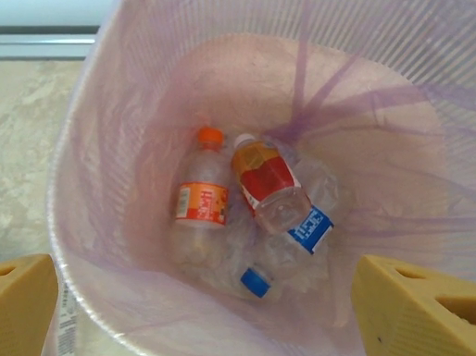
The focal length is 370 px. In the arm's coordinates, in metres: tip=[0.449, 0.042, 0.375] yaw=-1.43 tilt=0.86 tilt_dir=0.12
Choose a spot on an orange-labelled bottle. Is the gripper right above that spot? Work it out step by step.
Orange-labelled bottle: pixel (202, 198)
Where the gripper would land: (199, 286)
Gap right in the picture ≈ 0.002 m
Gap up in the picture ≈ 0.090 m
Picture right, in the arm's axes = (cos(yaw), sin(yaw)) = (cos(-1.43), sin(-1.43)) = (0.140, -0.990)
Picture up, in the arm's axes = (-sin(yaw), cos(yaw)) = (0.990, 0.140)
Move = gap right × picture right + gap up × picture up = 0.002 × (0.140, -0.990) + 0.090 × (0.990, 0.140) = (0.089, 0.011) m
Goal = tip + move = (0.449, 0.042) + (0.089, 0.011) = (0.538, 0.053) m
Length of the move = √(0.089² + 0.011²) = 0.090 m
Lined up (within 0.02 m)? 0.090 ≥ 0.02, so no
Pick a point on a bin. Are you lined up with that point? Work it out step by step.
Bin: pixel (139, 105)
Where the gripper would land: (199, 286)
Gap right in the picture ≈ -0.044 m
Gap up in the picture ≈ 0.116 m
Picture right, in the arm's axes = (cos(yaw), sin(yaw)) = (cos(-1.43), sin(-1.43)) = (0.140, -0.990)
Picture up, in the arm's axes = (-sin(yaw), cos(yaw)) = (0.990, 0.140)
Move = gap right × picture right + gap up × picture up = -0.044 × (0.140, -0.990) + 0.116 × (0.990, 0.140) = (0.109, 0.060) m
Goal = tip + move = (0.449, 0.042) + (0.109, 0.060) = (0.558, 0.102) m
Length of the move = √(0.109² + 0.060²) = 0.124 m
Lined up (within 0.02 m)? 0.124 ≥ 0.02, so no
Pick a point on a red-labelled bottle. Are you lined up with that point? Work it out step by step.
Red-labelled bottle: pixel (269, 184)
Where the gripper would land: (199, 286)
Gap right in the picture ≈ 0.068 m
Gap up in the picture ≈ 0.094 m
Picture right, in the arm's axes = (cos(yaw), sin(yaw)) = (cos(-1.43), sin(-1.43)) = (0.140, -0.990)
Picture up, in the arm's axes = (-sin(yaw), cos(yaw)) = (0.990, 0.140)
Move = gap right × picture right + gap up × picture up = 0.068 × (0.140, -0.990) + 0.094 × (0.990, 0.140) = (0.103, -0.054) m
Goal = tip + move = (0.449, 0.042) + (0.103, -0.054) = (0.552, -0.012) m
Length of the move = √(0.103² + (-0.054)²) = 0.116 m
Lined up (within 0.02 m)? 0.116 ≥ 0.02, so no
